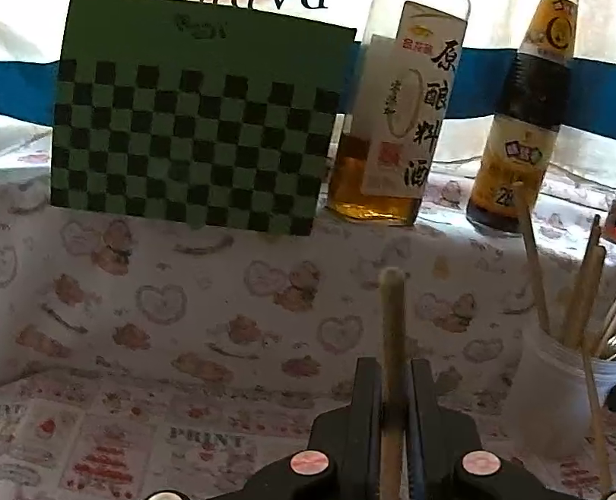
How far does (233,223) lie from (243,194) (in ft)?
0.066

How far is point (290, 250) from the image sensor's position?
317mm

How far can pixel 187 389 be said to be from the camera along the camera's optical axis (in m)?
0.351

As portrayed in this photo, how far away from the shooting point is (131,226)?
29.5 centimetres

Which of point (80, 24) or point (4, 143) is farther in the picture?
point (4, 143)

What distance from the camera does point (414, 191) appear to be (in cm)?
34.1

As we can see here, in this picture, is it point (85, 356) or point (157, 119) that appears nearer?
point (157, 119)

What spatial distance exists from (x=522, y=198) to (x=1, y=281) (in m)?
0.405

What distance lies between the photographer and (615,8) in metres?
0.290

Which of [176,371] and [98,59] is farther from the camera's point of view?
[176,371]

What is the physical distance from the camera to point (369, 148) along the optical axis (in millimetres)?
314

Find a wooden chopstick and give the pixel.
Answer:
[391, 322]

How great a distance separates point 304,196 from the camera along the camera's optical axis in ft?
0.939

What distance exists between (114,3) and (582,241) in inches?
17.73

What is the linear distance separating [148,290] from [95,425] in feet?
0.346

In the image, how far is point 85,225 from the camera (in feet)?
0.955

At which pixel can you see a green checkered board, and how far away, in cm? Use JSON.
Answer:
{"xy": [199, 125], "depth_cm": 26.0}

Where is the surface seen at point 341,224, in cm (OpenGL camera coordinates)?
(2.3, 1.8, -32.6)

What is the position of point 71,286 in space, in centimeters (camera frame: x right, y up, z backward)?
(-17.1, -2.6, -30.4)
